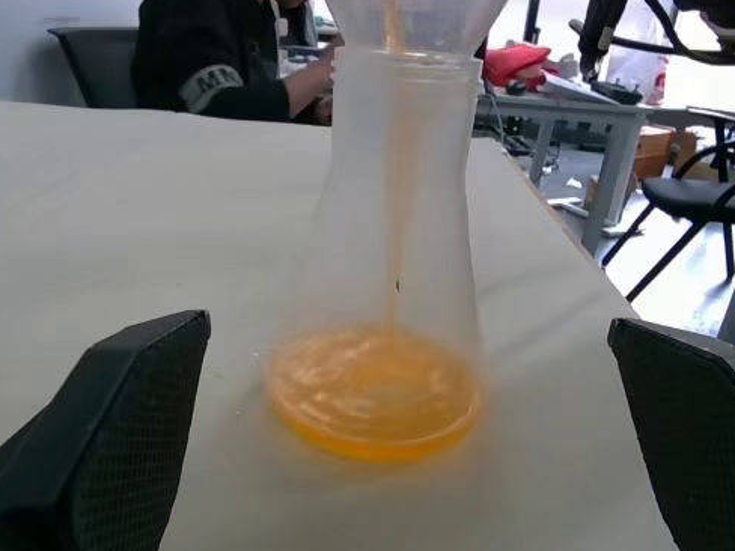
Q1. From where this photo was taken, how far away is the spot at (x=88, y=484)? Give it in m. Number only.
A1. 0.059

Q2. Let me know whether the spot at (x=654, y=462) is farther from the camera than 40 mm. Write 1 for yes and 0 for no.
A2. 1

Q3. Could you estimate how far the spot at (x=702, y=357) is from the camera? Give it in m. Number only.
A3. 0.075

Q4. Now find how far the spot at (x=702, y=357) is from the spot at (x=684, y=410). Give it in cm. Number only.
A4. 0.8

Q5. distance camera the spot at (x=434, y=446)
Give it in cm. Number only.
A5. 21.9

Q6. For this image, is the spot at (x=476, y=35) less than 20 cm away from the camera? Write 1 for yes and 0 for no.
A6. 1

